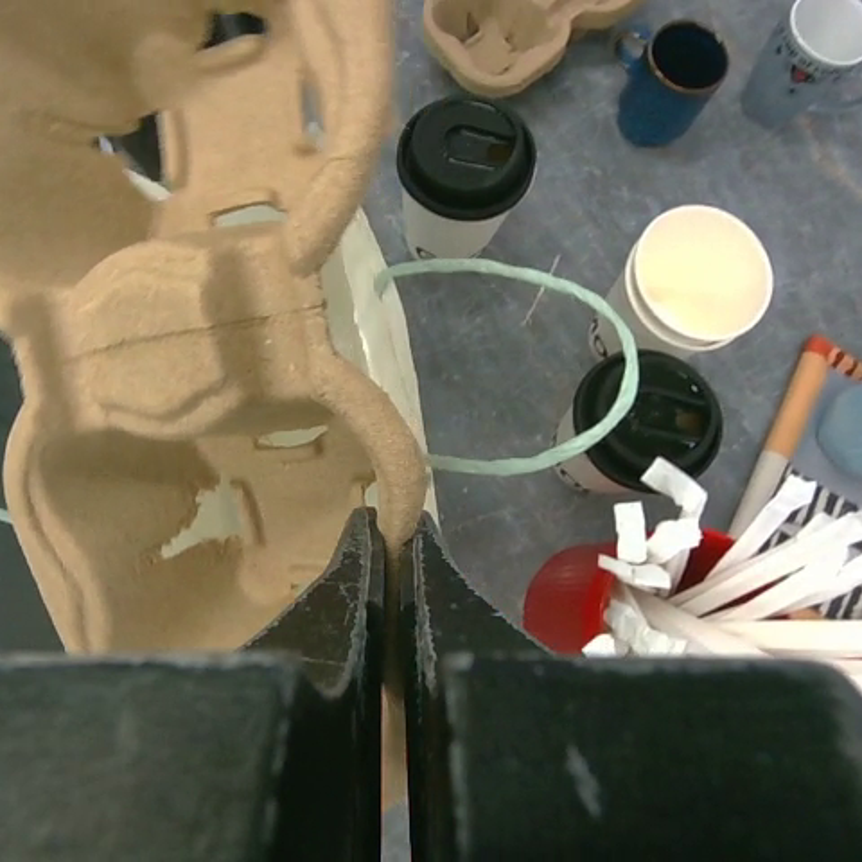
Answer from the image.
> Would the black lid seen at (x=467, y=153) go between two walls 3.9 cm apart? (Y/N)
N.
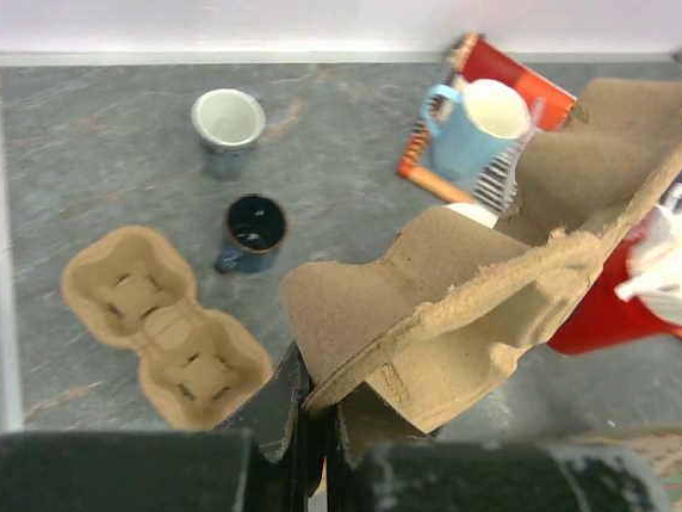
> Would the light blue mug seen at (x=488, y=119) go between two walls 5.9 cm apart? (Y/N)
N.
